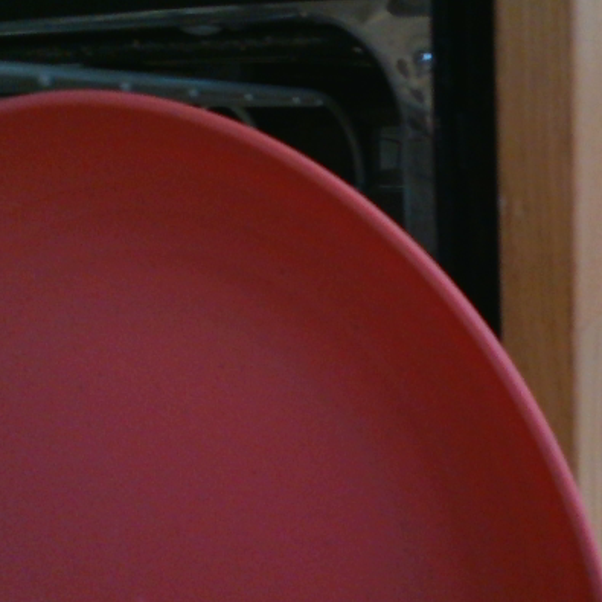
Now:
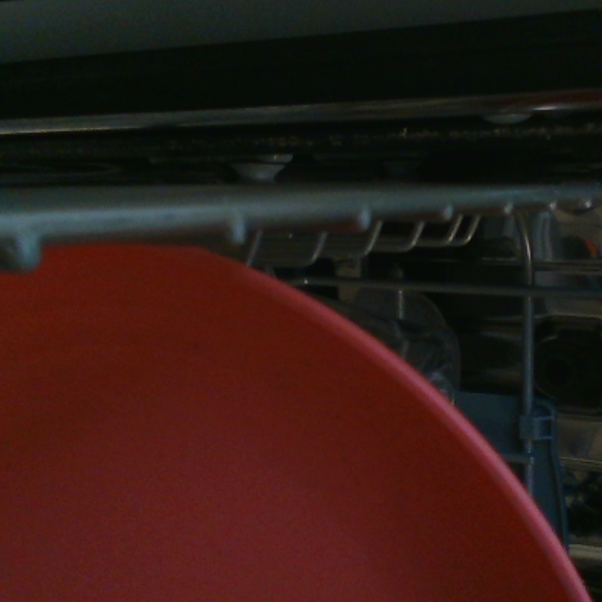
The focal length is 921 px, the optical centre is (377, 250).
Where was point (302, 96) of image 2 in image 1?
[44, 11]
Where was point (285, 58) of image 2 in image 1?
out of view
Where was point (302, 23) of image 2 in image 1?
out of view
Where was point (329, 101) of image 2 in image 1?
[64, 14]
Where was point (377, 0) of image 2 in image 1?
out of view
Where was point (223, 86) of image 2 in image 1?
out of view
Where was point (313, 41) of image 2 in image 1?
out of view
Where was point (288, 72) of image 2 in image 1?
out of view
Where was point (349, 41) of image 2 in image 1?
out of view
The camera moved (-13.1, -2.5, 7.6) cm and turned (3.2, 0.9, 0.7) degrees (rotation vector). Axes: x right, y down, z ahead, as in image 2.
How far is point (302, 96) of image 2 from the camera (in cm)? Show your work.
Match in image 1: (44, 11)
Lens distortion: small
With the camera's turn undone = (44, 11) rotated by (-3.2, -0.9, -0.7) degrees = (29, 68)
Disparity in x = 29 − 302 = -273 px
Pixels from centre = 29 − 377 = -348 px
Depth = (focal length × move right − pixels from centre × move ahead) ÷ disparity = (921 × (-13.1) − (-348) × 7.6) ÷ (-273) = (-12065.1 − (-2644.8)) ÷ (-273) = -9420.3 ÷ (-273) = 34.5 cm
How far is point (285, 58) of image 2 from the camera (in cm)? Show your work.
Match in image 1: out of view, so can't triangulate
Estimated depth ≈ 35.2 cm
